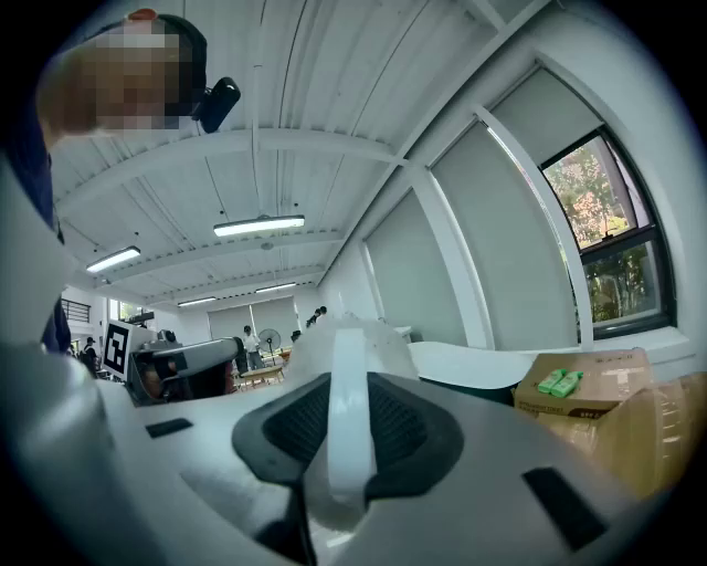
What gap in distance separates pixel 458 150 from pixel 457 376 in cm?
206.2

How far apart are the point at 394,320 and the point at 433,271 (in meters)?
1.136

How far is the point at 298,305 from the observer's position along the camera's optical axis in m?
4.776

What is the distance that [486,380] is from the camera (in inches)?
33.50

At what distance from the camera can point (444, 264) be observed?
5.652 ft

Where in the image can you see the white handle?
(345, 410)

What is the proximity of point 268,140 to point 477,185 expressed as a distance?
1.883m

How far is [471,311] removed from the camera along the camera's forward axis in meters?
1.386

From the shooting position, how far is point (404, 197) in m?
2.066

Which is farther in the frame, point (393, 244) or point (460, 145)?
point (393, 244)

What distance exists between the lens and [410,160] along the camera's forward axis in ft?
5.343

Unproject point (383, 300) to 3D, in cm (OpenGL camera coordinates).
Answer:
(53.1, -23.4, -292.1)

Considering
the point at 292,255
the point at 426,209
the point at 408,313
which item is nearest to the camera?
the point at 426,209

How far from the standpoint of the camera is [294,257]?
3863 millimetres

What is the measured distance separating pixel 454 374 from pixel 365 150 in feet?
7.178

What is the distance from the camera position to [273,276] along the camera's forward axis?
4.265 meters

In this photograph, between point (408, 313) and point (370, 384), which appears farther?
point (408, 313)

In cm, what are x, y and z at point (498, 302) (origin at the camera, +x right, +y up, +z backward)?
(131.3, -13.9, -123.4)
